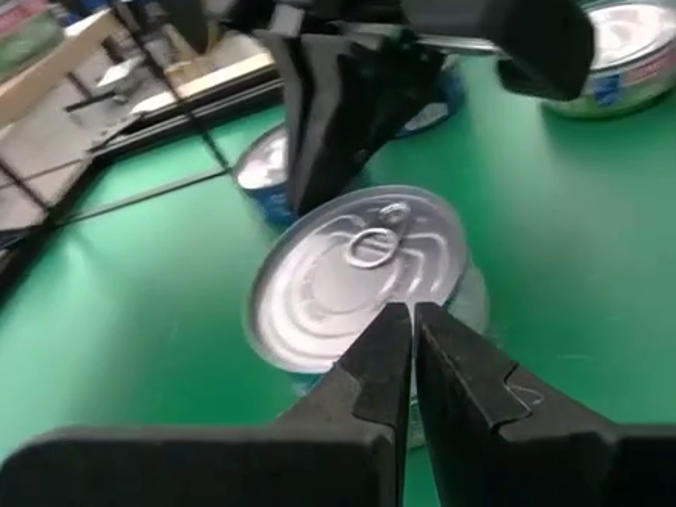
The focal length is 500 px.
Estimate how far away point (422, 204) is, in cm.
18.0
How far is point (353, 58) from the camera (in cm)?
17.7
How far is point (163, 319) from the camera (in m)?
0.312
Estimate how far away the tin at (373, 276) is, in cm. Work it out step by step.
True span ≈ 8.2 cm
Endpoints: (246, 320), (467, 245)
Apparent span = √((467 - 246)² + (320 - 245)²) = 233 px
Distance from the camera = focal length · true span / apparent span = 500 · 8.2 / 233 = 17.6 cm
